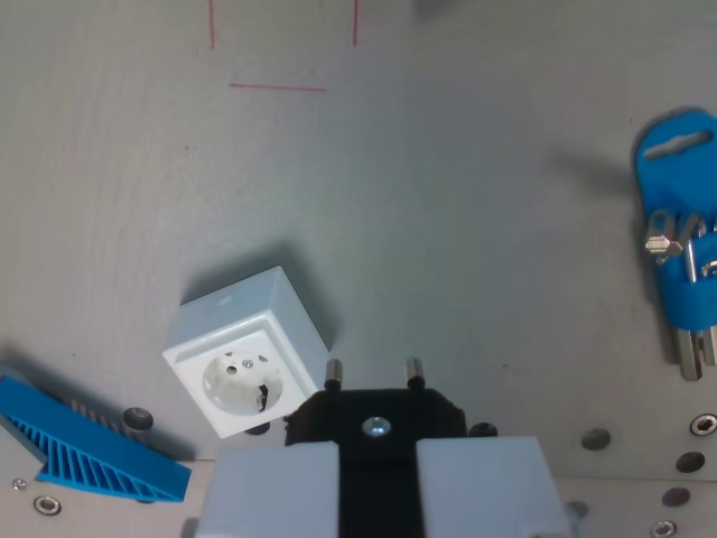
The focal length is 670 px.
### Checking: how far is the black plug at [375, 415] from my camera right now (centimeters)?
Approximately 12 cm.

### Checking: how far is the tilted white socket at [248, 353] from my camera right now (centimeters)?
Approximately 35 cm.

### Checking: how far is point [471, 238] from my camera right now (centimeters)?
Approximately 36 cm.

### Checking: how far is point [638, 86] from my camera right now (centimeters)?
Approximately 32 cm.

### Checking: how far is point [113, 450] from my camera right now (centimeters)?
Approximately 40 cm.

### Checking: how far is point [659, 512] from my camera right now (centimeters)?
Approximately 45 cm.

### Depth check: is point [219, 441] in front of point [188, 316] from the camera's point of view?
no

### distance camera point [578, 331]
Report lengths in centimeters.
I'd estimate 39 cm.

